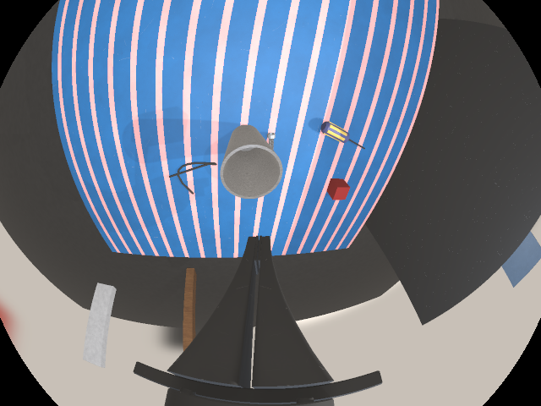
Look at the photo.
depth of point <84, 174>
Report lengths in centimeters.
22.9
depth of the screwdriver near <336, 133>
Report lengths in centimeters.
26.6
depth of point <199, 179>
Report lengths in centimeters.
30.2
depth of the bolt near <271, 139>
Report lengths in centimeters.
27.1
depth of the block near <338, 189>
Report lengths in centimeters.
33.1
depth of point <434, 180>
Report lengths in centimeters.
36.5
